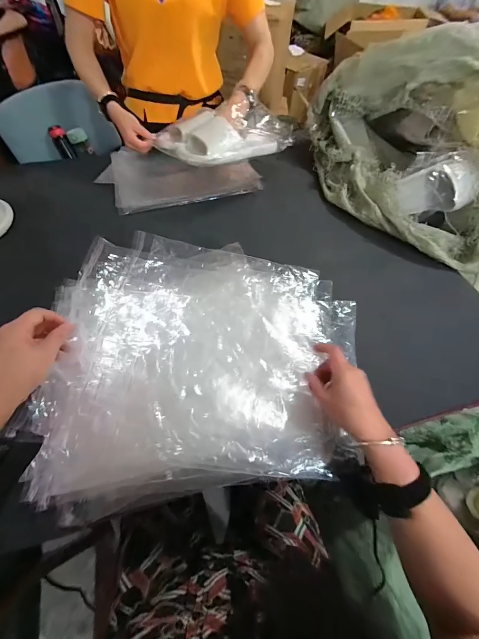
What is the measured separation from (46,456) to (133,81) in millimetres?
919

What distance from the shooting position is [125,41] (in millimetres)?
698

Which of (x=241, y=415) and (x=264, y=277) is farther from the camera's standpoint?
(x=264, y=277)

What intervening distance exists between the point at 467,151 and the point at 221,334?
69.2 centimetres

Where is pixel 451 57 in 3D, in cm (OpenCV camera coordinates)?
(48.9, -60.3, 62.1)

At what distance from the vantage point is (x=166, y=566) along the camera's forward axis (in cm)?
46.8

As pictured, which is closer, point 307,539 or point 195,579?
point 195,579

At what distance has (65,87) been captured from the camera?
1.186 meters

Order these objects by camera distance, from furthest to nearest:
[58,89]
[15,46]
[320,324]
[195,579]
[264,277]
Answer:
[15,46], [58,89], [264,277], [320,324], [195,579]

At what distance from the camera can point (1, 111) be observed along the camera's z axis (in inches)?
43.69

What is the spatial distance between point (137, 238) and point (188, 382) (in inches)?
12.67

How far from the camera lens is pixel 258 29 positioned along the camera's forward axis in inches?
27.33

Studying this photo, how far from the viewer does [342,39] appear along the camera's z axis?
1.803m

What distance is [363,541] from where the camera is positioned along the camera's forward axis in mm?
707

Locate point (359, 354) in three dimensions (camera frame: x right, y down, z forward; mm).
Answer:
(393, 115, 880)

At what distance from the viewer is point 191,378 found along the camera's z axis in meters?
0.438

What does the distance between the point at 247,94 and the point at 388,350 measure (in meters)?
0.817

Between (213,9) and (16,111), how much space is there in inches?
40.23

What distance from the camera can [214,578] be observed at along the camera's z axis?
34.5 centimetres

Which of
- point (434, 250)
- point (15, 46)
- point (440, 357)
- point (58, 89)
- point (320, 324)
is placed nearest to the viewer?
point (320, 324)

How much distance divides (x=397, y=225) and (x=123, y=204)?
2.277ft

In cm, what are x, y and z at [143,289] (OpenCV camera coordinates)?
(-17.7, -5.5, 49.5)

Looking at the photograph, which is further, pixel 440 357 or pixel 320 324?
pixel 440 357
